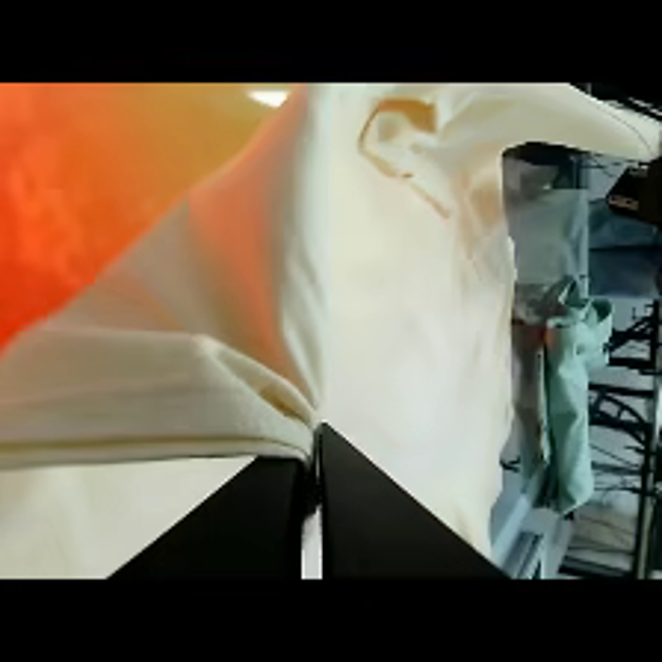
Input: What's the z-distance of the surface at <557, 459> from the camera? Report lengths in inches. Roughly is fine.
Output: 39 inches
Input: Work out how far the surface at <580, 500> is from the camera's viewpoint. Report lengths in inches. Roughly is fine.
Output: 40 inches
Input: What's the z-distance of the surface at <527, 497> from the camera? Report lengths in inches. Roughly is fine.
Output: 36 inches
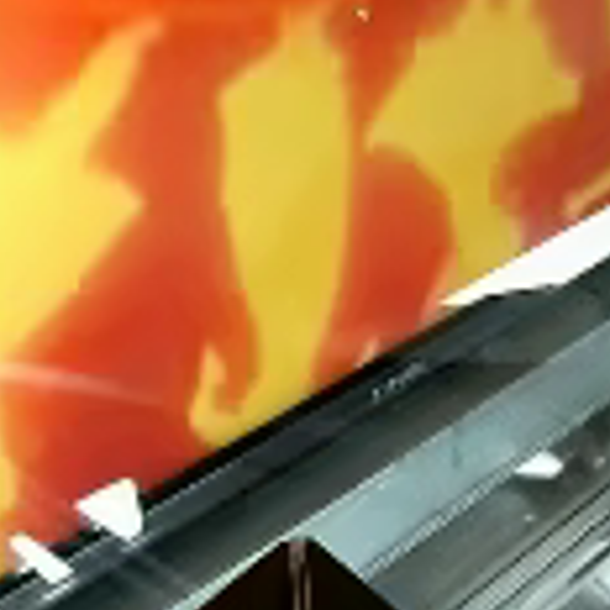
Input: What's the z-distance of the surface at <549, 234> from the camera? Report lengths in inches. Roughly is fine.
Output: 20 inches
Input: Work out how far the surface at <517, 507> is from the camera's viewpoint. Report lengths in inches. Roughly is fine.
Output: 21 inches
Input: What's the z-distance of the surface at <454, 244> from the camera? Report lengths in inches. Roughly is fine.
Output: 18 inches
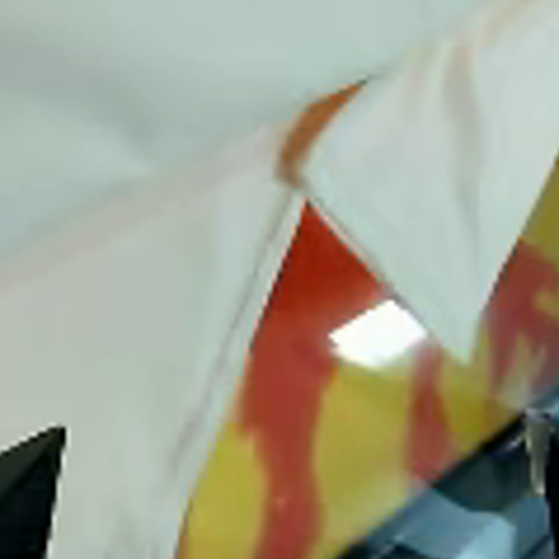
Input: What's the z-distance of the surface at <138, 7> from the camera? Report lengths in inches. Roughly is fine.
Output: 12 inches
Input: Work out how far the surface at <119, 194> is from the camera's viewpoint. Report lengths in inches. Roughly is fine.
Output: 13 inches
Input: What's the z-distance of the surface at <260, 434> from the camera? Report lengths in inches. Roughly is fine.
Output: 17 inches
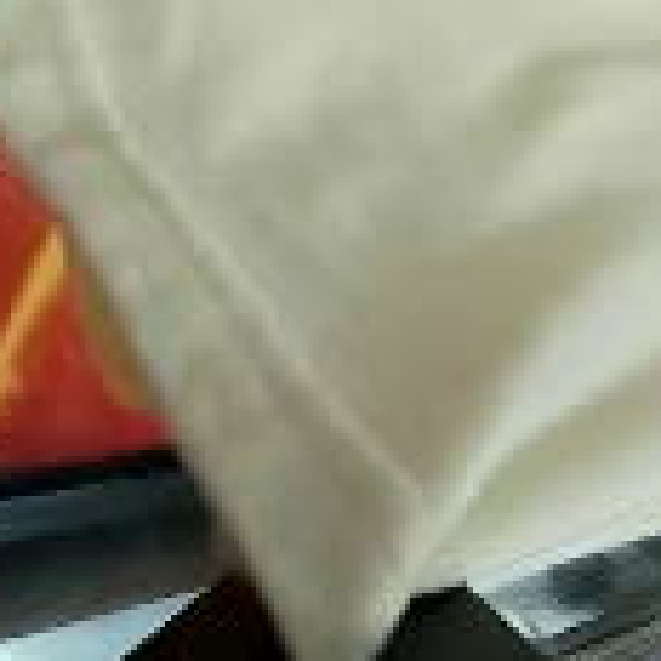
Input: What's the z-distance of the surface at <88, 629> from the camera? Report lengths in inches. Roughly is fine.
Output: 13 inches
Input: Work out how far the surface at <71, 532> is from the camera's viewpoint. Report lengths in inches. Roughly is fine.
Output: 12 inches
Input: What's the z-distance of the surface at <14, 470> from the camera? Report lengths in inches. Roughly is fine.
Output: 11 inches
